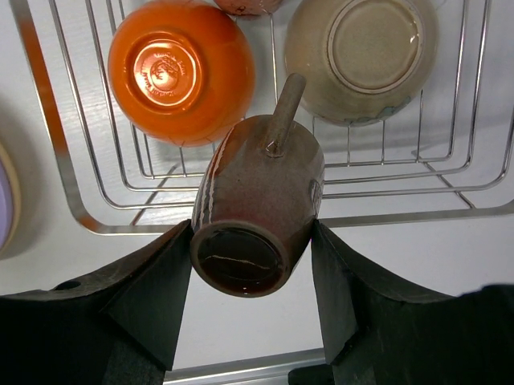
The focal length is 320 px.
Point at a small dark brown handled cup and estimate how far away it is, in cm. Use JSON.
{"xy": [257, 208], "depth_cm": 12.1}
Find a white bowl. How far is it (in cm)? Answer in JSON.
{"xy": [361, 56], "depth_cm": 19.8}
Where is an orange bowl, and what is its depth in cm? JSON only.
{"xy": [181, 67], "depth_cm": 20.9}
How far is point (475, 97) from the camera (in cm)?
28.2
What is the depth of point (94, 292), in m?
0.07
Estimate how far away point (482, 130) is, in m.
0.29
